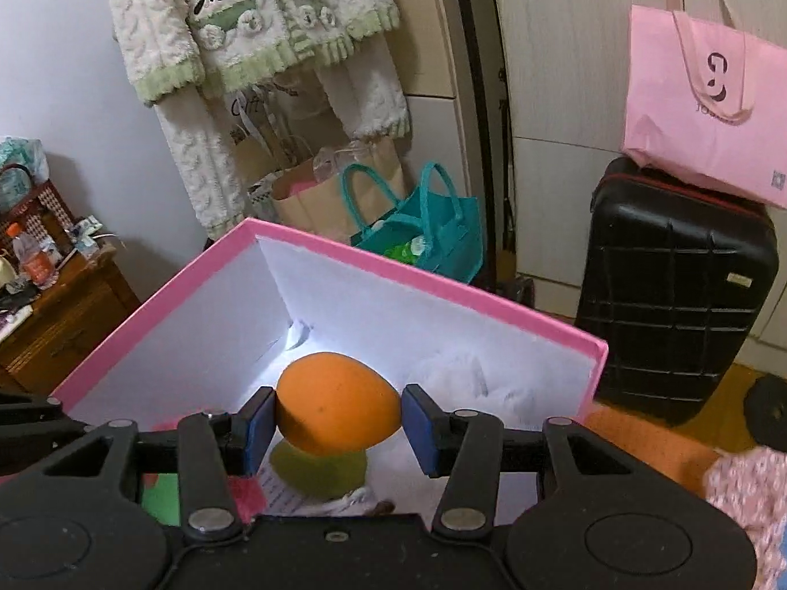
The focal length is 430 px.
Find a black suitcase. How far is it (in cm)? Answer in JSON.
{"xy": [681, 266], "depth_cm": 50.3}
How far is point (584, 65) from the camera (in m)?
0.585
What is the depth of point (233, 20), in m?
0.611
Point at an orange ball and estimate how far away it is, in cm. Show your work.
Position in the image: (337, 405)
Edge pixels: (335, 353), (340, 453)
Size in the image = √((340 - 335)² + (453 - 353)²) = 100 px
Actual size ≈ 3.4 cm
Depth = focal length × actual size / size in the image = 430 × 3.4 / 100 = 14.6 cm
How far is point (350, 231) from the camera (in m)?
0.974
